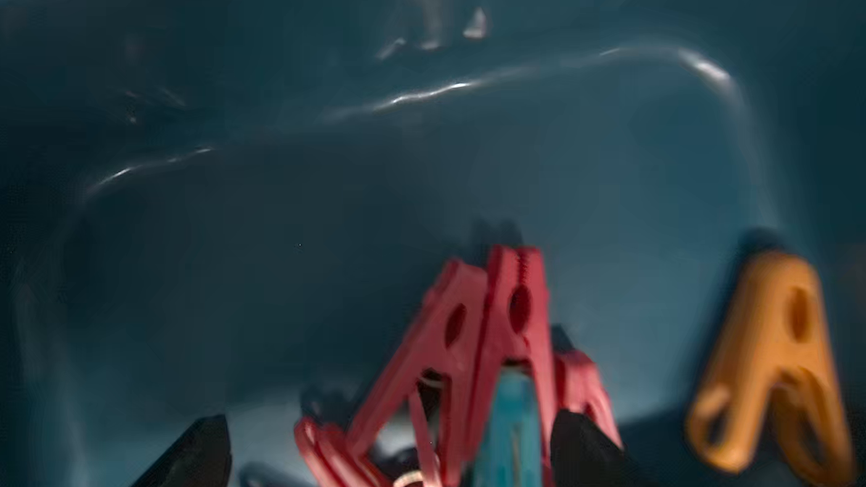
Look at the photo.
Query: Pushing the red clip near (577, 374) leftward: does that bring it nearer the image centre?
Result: Yes.
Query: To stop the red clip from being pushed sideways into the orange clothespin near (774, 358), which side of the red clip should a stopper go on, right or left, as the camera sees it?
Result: Right.
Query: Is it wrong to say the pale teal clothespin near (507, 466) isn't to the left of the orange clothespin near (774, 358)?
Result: Yes.
